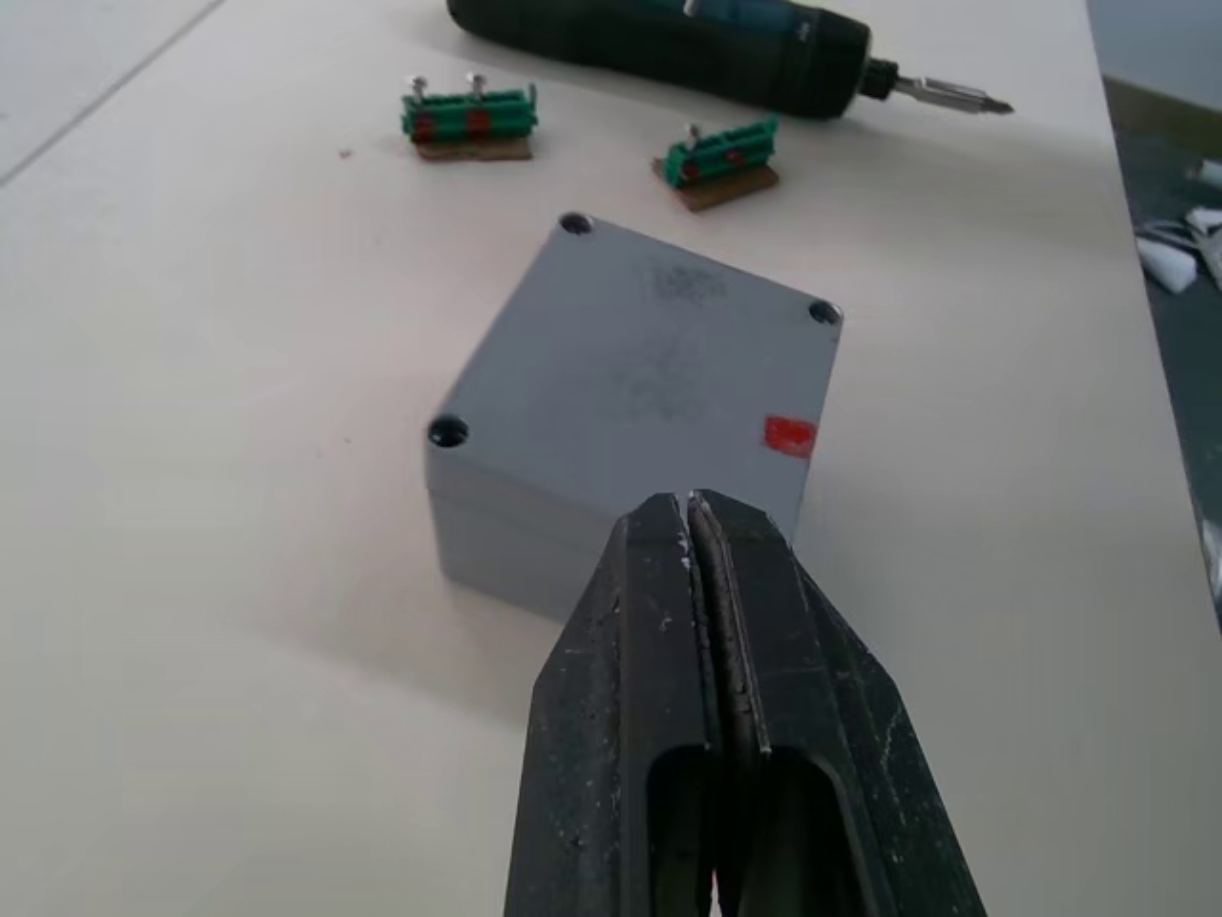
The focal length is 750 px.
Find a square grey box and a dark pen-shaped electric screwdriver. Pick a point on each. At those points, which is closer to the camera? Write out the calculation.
Square grey box: at (501, 541), depth ~ 14.2 cm
Dark pen-shaped electric screwdriver: at (659, 39), depth ~ 26.7 cm
Comparison: 14.2 < 26.7
Closer to the camera: square grey box
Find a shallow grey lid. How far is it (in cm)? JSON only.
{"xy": [659, 362], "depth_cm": 14.3}
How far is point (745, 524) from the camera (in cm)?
8.1
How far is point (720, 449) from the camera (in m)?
0.133
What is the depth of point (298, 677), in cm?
14.6
